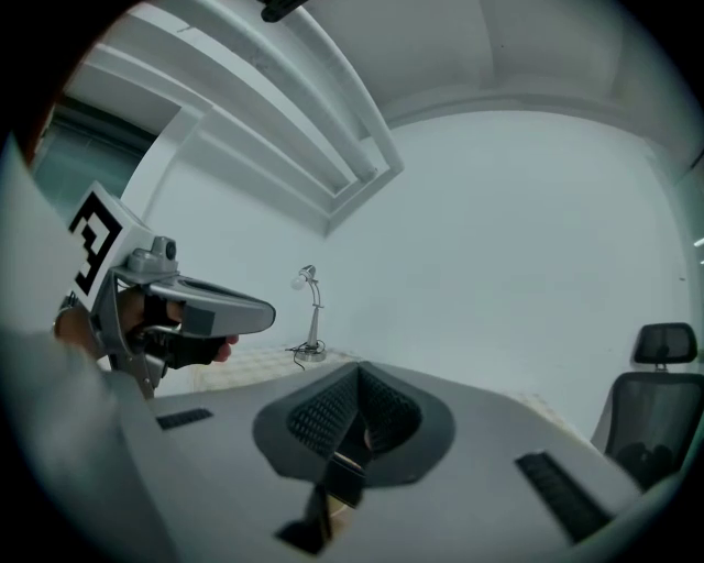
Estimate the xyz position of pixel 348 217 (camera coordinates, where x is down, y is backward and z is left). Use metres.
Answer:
(-0.417, -1.046, 0.055)

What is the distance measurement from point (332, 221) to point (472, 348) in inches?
42.72

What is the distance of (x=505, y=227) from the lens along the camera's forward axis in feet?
1.828

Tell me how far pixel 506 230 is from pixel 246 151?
130.3 cm

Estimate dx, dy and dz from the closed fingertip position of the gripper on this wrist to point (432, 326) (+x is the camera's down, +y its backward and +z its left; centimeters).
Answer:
(14.1, -54.8, -33.2)

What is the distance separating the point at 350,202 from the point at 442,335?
3.176ft

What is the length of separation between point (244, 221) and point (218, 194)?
0.586 ft

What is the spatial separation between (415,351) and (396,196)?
827 mm

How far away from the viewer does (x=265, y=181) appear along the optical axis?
74.9 cm

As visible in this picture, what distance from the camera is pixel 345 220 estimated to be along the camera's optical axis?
1050 mm

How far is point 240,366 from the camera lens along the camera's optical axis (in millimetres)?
472

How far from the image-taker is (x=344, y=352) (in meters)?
0.840

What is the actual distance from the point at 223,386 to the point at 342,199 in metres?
1.200

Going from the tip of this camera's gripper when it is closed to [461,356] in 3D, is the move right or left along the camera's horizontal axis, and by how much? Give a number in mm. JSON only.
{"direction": "right", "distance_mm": 428}

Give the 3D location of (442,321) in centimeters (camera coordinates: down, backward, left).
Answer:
(17.3, -63.6, -36.1)

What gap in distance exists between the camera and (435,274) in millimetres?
693

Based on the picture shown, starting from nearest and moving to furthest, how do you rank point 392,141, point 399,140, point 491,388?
1. point 491,388
2. point 392,141
3. point 399,140

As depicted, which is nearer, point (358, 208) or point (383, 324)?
point (383, 324)

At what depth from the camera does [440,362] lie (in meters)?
0.603

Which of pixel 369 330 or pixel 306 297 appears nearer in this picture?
pixel 369 330

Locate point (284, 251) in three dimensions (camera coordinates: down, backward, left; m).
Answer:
(-0.163, -0.871, 0.402)

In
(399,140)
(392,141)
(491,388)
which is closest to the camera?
(491,388)

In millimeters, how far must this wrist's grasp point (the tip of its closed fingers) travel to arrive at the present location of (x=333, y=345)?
858

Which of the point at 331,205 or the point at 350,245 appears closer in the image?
the point at 350,245

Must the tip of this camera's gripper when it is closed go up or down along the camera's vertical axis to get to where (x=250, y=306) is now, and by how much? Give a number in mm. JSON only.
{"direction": "up", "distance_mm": 32}

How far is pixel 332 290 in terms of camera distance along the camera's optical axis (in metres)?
0.981

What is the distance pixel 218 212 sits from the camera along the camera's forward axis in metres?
0.577
